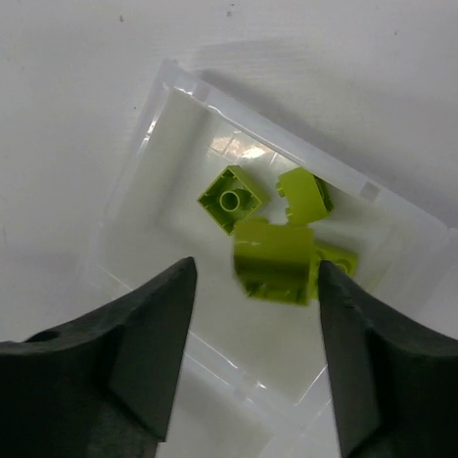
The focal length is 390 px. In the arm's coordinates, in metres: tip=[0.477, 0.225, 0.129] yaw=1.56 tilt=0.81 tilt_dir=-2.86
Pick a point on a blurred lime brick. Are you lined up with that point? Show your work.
Blurred lime brick: pixel (276, 263)
Spot straight below the gripper: (272, 257)
Offset right in the image ≈ 0.002 m
Offset up in the image ≈ -0.003 m
Image right, in the arm's axes = (cos(yaw), sin(yaw)) = (cos(1.56), sin(1.56)) = (0.011, 1.000)
Image up, in the arm's axes = (-sin(yaw), cos(yaw)) = (-1.000, 0.011)
Move = offset right * image right + offset up * image up = 0.002 * (0.011, 1.000) + (-0.003) * (-1.000, 0.011) = (0.003, 0.002) m
New position = tip + move = (0.477, 0.225) + (0.003, 0.002) = (0.480, 0.227) m
Distance to move = sqrt(0.003^2 + 0.002^2) = 0.004 m
Lined up (within 0.02 m)? 0.004 < 0.02, so yes
